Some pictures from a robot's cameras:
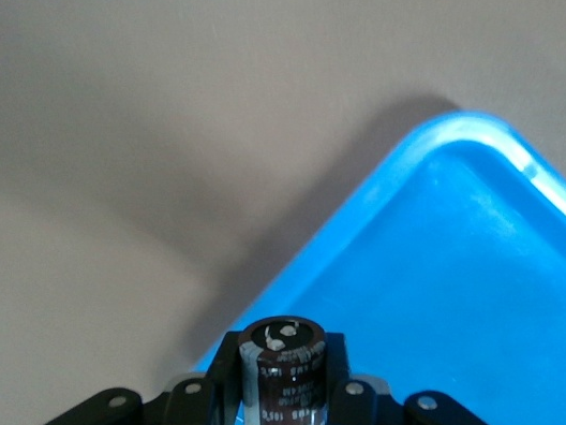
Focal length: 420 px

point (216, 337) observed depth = 0.259 meters.
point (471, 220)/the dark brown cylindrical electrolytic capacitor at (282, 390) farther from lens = Point (471, 220).
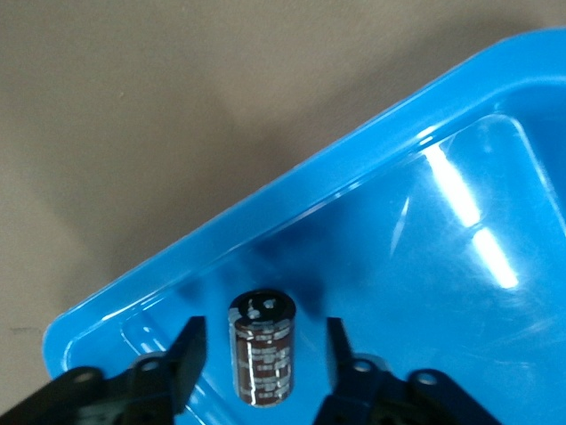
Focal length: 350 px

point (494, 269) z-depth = 0.144 meters.
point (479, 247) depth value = 0.142 meters.
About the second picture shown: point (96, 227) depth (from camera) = 0.170 meters.
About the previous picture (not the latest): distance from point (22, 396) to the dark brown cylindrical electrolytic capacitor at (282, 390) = 0.236 meters.
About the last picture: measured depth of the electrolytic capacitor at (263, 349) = 0.143 meters.
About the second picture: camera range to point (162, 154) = 0.152 meters.
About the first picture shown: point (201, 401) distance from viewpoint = 0.112 meters.
